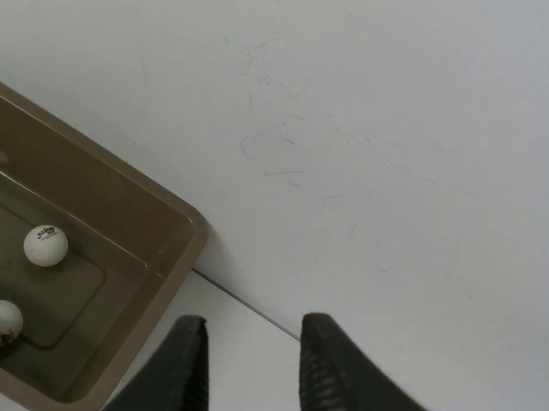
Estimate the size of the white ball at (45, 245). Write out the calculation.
Actual span ≈ 3.9 cm
Endpoints: (24, 245), (67, 245)
Span in the image = 67 − 24 = 43 px
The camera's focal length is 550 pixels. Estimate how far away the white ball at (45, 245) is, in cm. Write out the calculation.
Depth = focal length × actual span / span in the image = 550 × 3.9 / 43 = 49.9 cm
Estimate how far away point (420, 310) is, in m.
0.484
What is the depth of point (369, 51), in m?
0.345
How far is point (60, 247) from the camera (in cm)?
51.6
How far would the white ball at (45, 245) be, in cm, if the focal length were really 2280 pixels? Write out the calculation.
Depth = focal length × actual span / span in the image = 2280 × 3.9 / 43 = 206.8 cm
